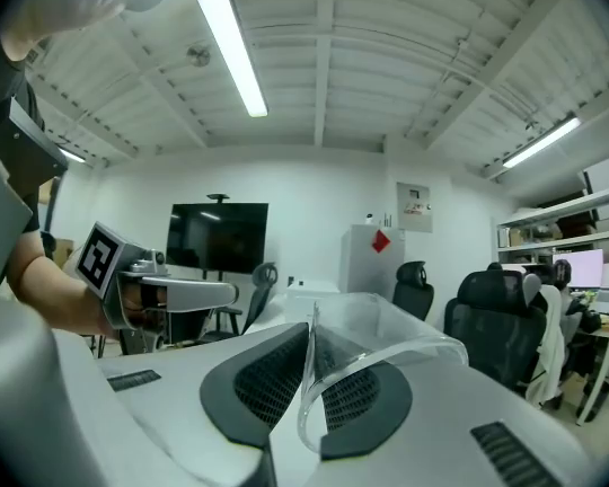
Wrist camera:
Query: How much extra depth does pixel 374,140 have over pixel 170,233? Measure in meters. Return JSON.
Result: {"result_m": 0.88}
Query: Is pixel 453,179 set back farther from the camera than pixel 408,265? Return JSON.
Result: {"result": true}
Query: Estimate the camera's range to pixel 396,202. Measure in meters. Return JSON.
Result: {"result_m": 2.59}
Query: depth of pixel 434,272
Measure in meters. Return JSON.
Result: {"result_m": 2.46}
Query: How far is pixel 409,259 from where the picture was taken? Measure in meters. Return JSON.
Result: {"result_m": 2.48}
Query: If you measured straight from pixel 374,140 to pixel 170,233 with a ruler, what would you get? Measure in meters. Return JSON.
Result: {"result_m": 4.11}
